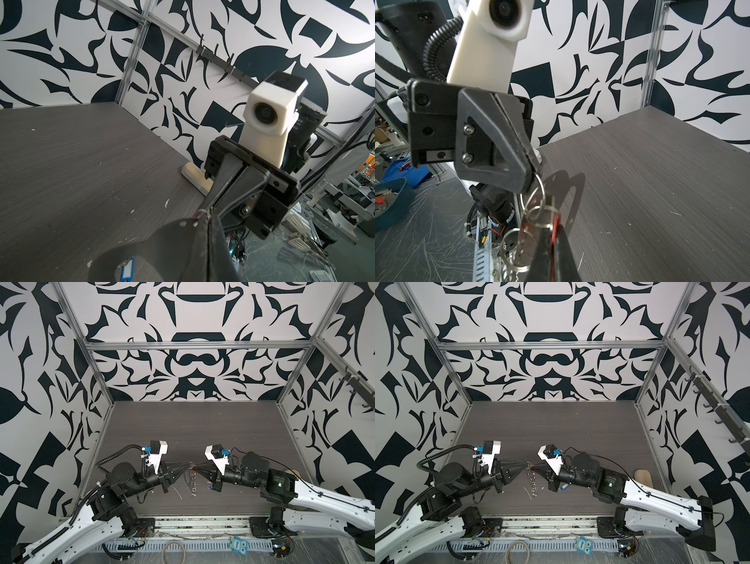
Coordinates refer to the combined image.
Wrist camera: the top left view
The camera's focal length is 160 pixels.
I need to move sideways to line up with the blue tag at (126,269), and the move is 173 mm to the left.
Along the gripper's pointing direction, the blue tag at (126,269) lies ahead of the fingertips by 123 mm.
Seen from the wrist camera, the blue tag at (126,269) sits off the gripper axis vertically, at 304 mm down.
